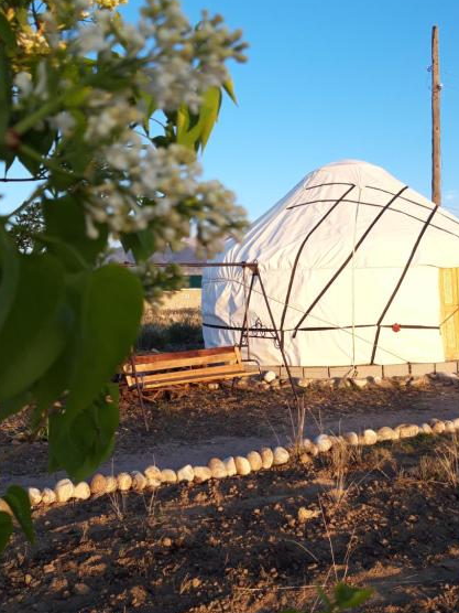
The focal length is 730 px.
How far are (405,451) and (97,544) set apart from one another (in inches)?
126

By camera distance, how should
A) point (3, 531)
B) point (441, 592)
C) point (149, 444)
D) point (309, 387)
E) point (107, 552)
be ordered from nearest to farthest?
1. point (3, 531)
2. point (441, 592)
3. point (107, 552)
4. point (149, 444)
5. point (309, 387)

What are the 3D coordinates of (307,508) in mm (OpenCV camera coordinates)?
(478, 1236, 4398)

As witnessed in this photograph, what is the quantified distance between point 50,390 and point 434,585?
10.2ft

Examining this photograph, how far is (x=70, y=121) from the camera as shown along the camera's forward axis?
0.58 meters

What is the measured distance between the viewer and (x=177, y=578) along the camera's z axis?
344 centimetres

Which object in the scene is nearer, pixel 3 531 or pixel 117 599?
pixel 3 531

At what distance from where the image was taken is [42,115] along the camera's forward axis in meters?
0.55

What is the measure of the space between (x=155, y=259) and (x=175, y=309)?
98.6 feet

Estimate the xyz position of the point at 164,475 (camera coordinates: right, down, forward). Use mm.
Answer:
(-494, 1290, 5536)

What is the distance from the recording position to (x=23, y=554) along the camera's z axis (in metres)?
3.87

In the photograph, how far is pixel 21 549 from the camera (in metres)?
3.96

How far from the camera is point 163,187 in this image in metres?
0.61

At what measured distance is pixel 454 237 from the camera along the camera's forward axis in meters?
12.1

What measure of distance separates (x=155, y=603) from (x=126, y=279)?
2943 mm

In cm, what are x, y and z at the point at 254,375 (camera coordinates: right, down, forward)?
(40, 108, 1130)

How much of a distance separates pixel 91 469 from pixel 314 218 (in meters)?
11.7

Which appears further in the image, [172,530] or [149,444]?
[149,444]

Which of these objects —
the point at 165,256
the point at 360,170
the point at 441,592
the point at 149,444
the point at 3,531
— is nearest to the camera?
the point at 165,256

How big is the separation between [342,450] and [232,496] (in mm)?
1054

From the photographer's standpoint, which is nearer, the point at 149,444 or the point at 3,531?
the point at 3,531

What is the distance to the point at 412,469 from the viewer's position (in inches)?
210

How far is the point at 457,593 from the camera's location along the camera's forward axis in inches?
123
